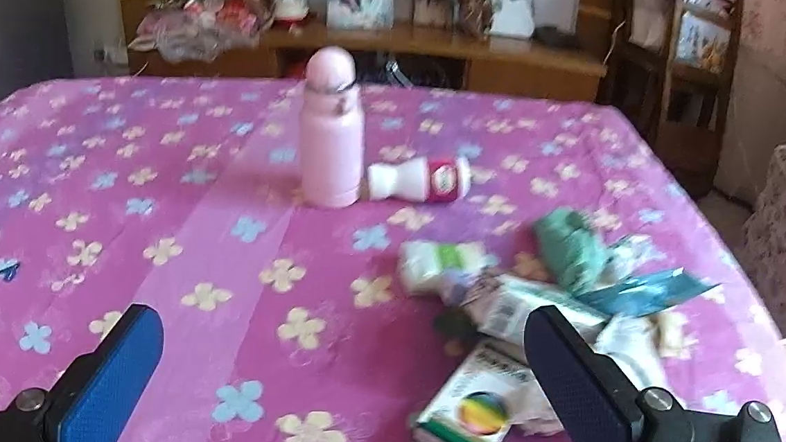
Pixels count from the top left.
### Can you estimate how long the small white bottle seen at x=420, y=178 is?
A) 20.4 cm
B) 11.4 cm
C) 36.5 cm
B) 11.4 cm

### What's the pink bottle seen at x=332, y=119's width?
A) 6.5 cm
B) 9.3 cm
A) 6.5 cm

### I need the width of the small white bottle seen at x=420, y=178.
A) 2.4 cm
B) 3.4 cm
C) 1.7 cm
D) 4.8 cm
D) 4.8 cm

### How long is the pink bottle seen at x=332, y=119 at its longest point?
A) 17.1 cm
B) 29.1 cm
A) 17.1 cm

### Estimate the distance from the camera to the pink bottle seen at x=332, y=119.
A) 41.8 cm
B) 88.9 cm
A) 41.8 cm

### How far from the camera would you say the small white bottle seen at x=420, y=178 is?
A) 25.3 cm
B) 83.4 cm
C) 45.9 cm
C) 45.9 cm

